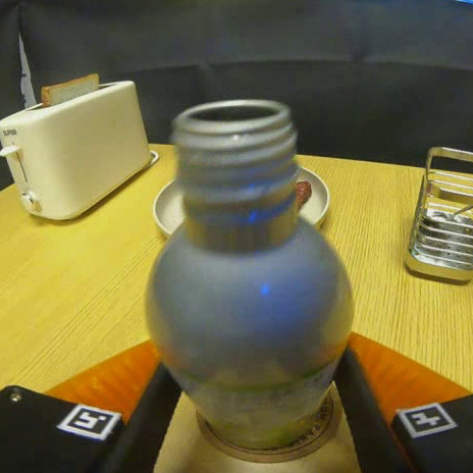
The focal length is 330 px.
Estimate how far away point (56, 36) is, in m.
0.685
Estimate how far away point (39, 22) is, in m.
0.672
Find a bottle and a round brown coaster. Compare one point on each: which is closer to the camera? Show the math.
Bottle: at (248, 296), depth ≈ 7.4 cm
Round brown coaster: at (311, 440), depth ≈ 14.4 cm
Comparison: 7.4 < 14.4
Closer: bottle
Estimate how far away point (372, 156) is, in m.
0.610
